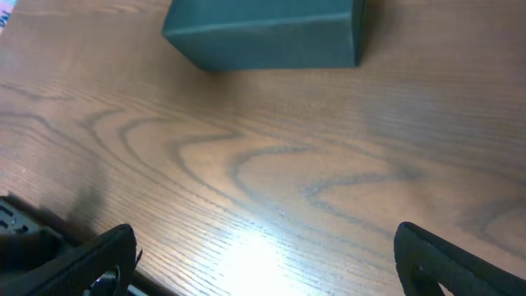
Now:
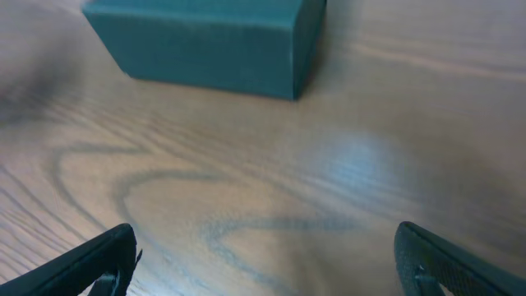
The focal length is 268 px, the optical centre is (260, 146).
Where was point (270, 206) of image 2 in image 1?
[350, 166]
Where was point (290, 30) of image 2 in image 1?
[348, 18]
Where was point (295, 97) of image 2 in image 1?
[356, 64]
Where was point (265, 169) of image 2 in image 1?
[341, 136]
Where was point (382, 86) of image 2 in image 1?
[443, 32]
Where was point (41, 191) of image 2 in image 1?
[177, 177]
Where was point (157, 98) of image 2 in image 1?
[233, 85]
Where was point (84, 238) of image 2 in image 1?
[221, 207]
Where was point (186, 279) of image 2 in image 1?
[299, 225]
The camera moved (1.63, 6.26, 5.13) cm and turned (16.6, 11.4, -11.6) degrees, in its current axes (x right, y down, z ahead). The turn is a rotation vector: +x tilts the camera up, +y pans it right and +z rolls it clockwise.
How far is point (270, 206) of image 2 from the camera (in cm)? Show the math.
Same point in image 1: (350, 166)
Lens distortion: small
Corrected for the turn = (350, 166) rotated by (-16.6, -11.4, 11.6) degrees = (284, 258)
Disparity in y = 258 - 206 = 52 px
Pixels from centre = 258 - 146 = 112 px
Depth = (focal length * move down - pixels from centre * move ahead) / disparity = (268 * 6.26 - 112 * 5.13) / 52 = (1677.68 - 574.56) / 52 = 1103.12 / 52 = 21.2 cm
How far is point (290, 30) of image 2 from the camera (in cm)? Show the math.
Same point in image 1: (348, 18)
Lens distortion: small
Corrected for the turn = (348, 18) rotated by (-16.6, -11.4, 11.6) degrees = (301, 120)
Disparity in y = 120 - 30 = 90 px
Pixels from centre = 120 - 146 = -26 px
Depth = (focal length * move down - pixels from centre * move ahead) / disparity = (268 * 6.26 - (-26) * 5.13) / 90 = (1677.68 - (-133.38)) / 90 = 1811.06 / 90 = 20.1 cm
